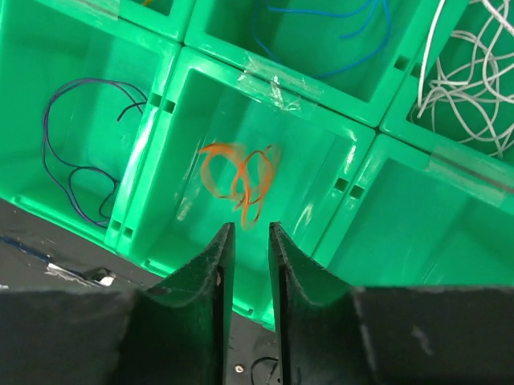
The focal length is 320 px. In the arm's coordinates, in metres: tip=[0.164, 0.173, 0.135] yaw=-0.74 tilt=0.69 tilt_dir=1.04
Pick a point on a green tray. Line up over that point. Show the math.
Green tray: at (218, 103)
Spot straight below the gripper: (276, 185)
Offset right in the picture ≈ -0.046 m
Offset up in the picture ≈ 0.067 m
Picture right, in the arm's axes = (cos(yaw), sin(yaw)) = (cos(-0.74), sin(-0.74)) = (0.738, -0.674)
Picture up, in the arm's axes = (-sin(yaw), cos(yaw)) = (0.674, 0.738)
Move = offset right * picture right + offset up * picture up = -0.046 * (0.738, -0.674) + 0.067 * (0.674, 0.738) = (0.011, 0.080) m
Goal = tip + move = (0.164, 0.173) + (0.011, 0.080) = (0.175, 0.253) m
Distance to move = sqrt(0.011^2 + 0.080^2) = 0.081 m
Lined up to begin with (within 0.02 m)? 0.081 >= 0.02, so no
